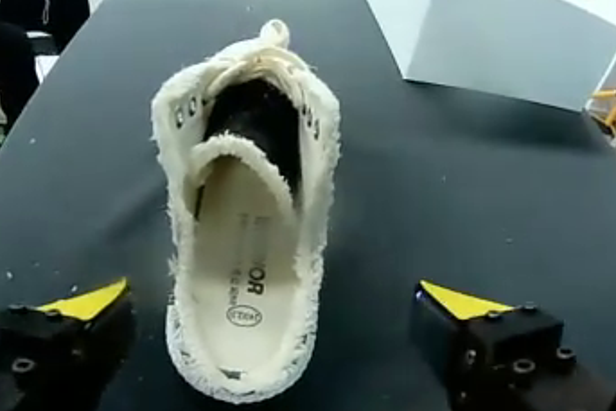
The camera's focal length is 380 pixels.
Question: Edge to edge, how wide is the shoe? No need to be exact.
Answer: Around 3 inches.

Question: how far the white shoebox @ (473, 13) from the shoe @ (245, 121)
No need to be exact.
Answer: Around 10 inches.

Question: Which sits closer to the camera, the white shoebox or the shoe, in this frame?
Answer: The shoe.

